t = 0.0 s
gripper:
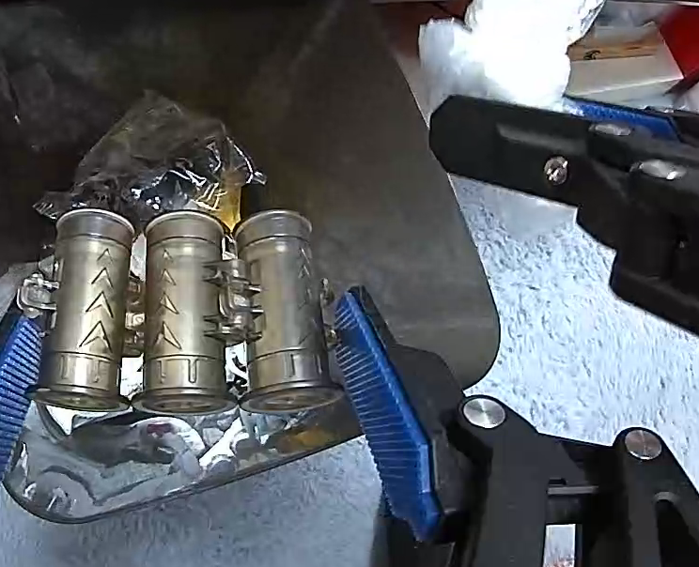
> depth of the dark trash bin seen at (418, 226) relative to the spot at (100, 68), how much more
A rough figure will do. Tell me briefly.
About 43 millimetres.
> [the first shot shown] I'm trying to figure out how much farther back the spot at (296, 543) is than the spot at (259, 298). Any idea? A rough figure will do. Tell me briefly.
Looks like 304 millimetres.
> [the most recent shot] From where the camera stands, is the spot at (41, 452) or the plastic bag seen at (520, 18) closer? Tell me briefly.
It looks like the plastic bag seen at (520, 18) is nearer.
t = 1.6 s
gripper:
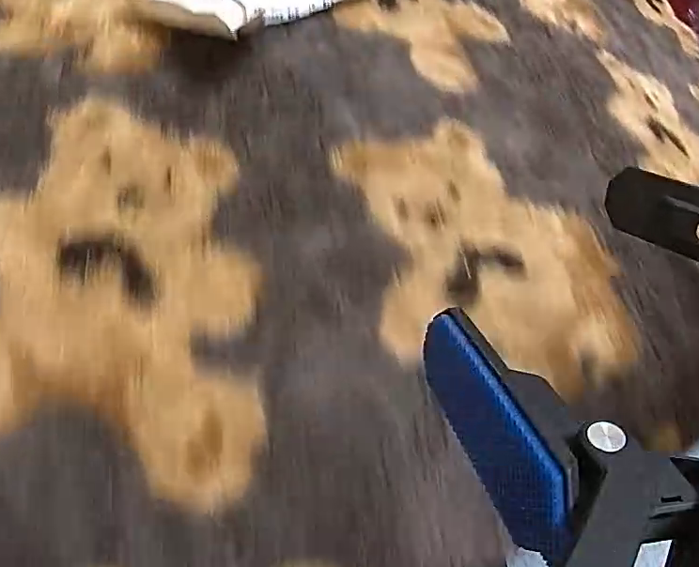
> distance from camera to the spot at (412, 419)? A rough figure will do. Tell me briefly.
The depth is 174 millimetres.
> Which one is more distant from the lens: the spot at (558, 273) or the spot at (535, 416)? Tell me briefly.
I think the spot at (558, 273).
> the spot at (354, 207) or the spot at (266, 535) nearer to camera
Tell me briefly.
The spot at (266, 535) is closer to the camera.
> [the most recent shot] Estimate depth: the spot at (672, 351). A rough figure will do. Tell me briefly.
Depth: 225 millimetres.
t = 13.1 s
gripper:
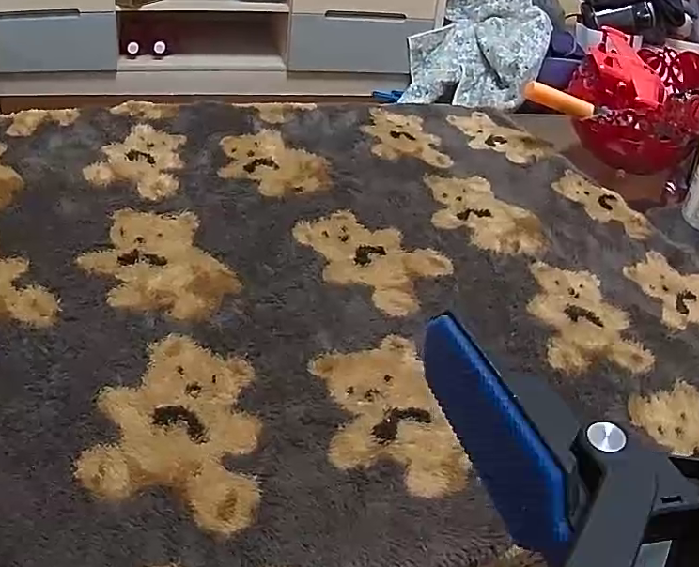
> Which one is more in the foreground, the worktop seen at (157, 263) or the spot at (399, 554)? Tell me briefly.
Pretty sure it's the spot at (399, 554).
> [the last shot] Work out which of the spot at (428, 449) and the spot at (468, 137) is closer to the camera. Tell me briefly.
That would be the spot at (428, 449).
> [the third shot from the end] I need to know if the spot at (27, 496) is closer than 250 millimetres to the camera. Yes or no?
yes
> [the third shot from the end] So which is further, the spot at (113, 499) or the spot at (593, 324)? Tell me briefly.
Farther: the spot at (593, 324)
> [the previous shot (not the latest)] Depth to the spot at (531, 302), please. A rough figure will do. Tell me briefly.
210 millimetres.
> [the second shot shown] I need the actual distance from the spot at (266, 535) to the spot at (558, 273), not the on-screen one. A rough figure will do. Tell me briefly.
I'd say 144 millimetres.
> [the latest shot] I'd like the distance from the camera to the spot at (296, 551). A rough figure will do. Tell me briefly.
Estimated at 273 millimetres.
